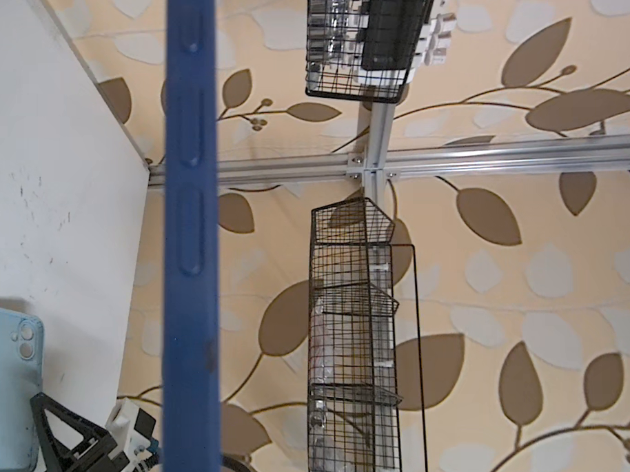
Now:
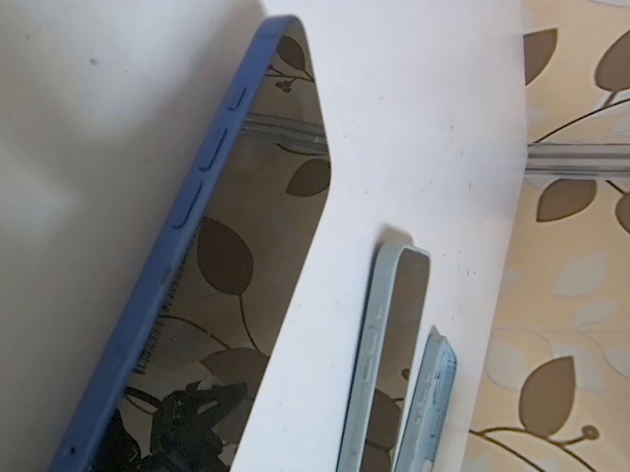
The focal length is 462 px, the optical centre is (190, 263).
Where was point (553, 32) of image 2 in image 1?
[121, 80]
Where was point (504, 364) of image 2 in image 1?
[150, 338]
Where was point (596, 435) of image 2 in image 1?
hidden
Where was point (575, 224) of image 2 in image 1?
hidden
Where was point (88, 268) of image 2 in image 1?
out of view
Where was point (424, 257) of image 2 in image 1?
out of view
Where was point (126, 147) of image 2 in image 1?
out of view
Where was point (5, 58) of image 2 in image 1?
out of view
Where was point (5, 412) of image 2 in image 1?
out of view
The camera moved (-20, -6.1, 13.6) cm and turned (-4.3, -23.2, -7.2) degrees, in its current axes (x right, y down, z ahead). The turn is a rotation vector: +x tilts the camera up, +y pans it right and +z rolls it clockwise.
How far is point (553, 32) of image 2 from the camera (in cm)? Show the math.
Match in image 1: (121, 80)
Lens distortion: small, but non-square pixels can throw off triangulation
Depth by eye ≈ 52.4 cm
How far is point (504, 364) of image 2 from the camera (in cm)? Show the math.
Match in image 1: (150, 338)
Lens distortion: small, but non-square pixels can throw off triangulation
Depth by eye ≈ 66.2 cm
